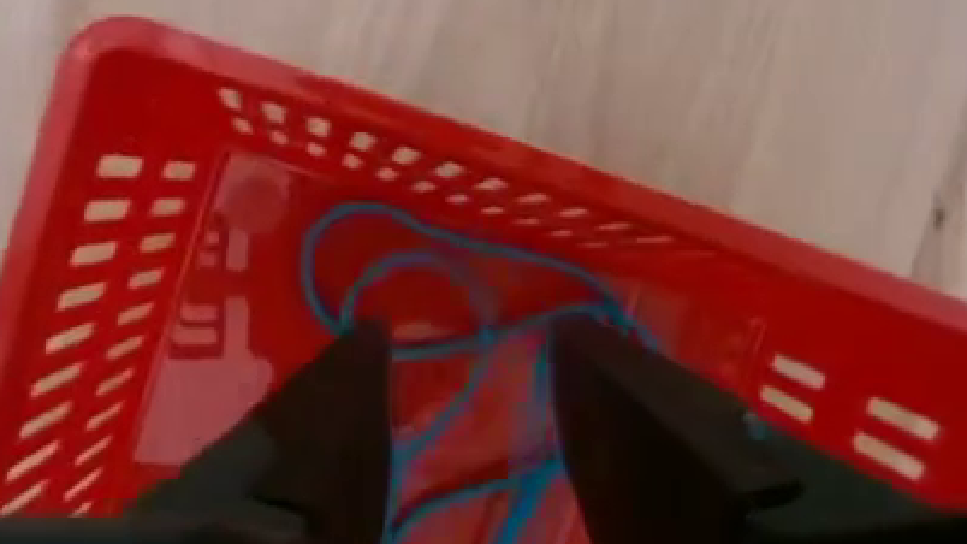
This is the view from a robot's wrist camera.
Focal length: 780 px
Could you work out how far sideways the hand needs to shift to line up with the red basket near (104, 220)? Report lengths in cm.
5.5cm left or so.
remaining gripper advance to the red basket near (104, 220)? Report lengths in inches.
0.6in from the fingertips.
